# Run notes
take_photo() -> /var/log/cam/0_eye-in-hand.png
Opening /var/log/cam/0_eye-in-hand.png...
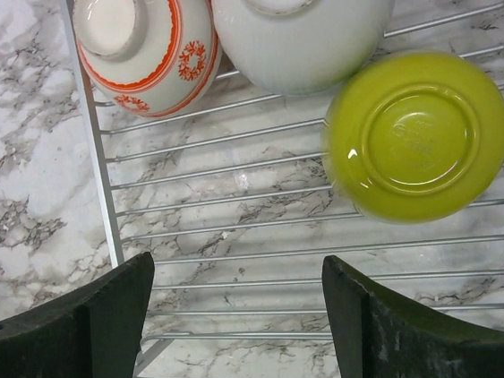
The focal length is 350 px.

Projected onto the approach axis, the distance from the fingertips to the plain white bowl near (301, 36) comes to 11.6 cm.
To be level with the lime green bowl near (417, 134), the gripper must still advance 7.2 cm.
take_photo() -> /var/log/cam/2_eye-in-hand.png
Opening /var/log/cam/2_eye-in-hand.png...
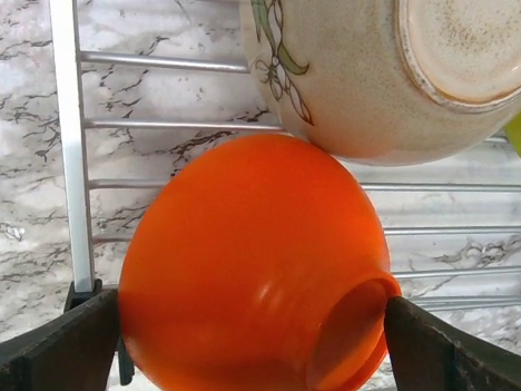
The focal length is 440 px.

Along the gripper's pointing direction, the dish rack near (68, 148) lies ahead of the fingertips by 3.8 cm.
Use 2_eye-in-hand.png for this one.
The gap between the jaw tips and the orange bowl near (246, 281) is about 3.0 cm.
